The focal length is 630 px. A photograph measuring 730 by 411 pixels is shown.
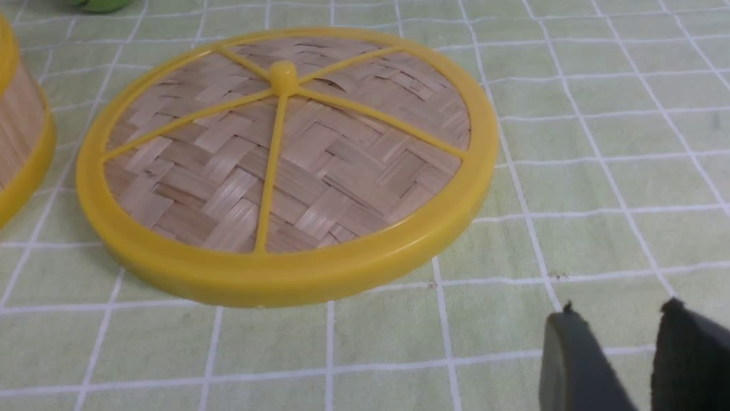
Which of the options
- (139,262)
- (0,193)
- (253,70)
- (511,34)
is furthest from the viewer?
(511,34)

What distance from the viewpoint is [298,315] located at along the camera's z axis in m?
0.272

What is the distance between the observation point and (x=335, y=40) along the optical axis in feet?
1.312

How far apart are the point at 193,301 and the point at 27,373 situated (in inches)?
2.75

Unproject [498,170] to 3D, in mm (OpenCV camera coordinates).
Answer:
(71, -19, 335)

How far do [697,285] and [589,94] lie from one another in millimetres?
149

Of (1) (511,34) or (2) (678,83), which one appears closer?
(2) (678,83)

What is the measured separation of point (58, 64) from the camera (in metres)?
0.439

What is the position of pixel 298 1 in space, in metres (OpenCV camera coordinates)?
(-0.051, -0.159, 0.494)

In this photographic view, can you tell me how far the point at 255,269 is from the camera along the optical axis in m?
0.269

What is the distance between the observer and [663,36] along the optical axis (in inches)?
16.84

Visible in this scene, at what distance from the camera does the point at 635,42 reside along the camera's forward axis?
42.4cm

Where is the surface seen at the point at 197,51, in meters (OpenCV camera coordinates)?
(-0.105, -0.097, 0.402)

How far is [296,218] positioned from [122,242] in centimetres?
8.0

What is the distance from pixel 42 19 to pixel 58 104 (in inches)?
5.16

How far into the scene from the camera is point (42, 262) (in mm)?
304

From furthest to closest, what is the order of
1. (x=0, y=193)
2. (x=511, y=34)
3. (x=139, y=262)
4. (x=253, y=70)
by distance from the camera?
(x=511, y=34) → (x=253, y=70) → (x=0, y=193) → (x=139, y=262)

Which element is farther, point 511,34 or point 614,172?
point 511,34

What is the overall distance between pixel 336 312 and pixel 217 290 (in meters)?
0.052

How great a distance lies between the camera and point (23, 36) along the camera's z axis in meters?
0.472

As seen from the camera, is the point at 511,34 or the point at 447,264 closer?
the point at 447,264

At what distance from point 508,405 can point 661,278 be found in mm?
97

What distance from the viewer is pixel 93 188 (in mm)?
314
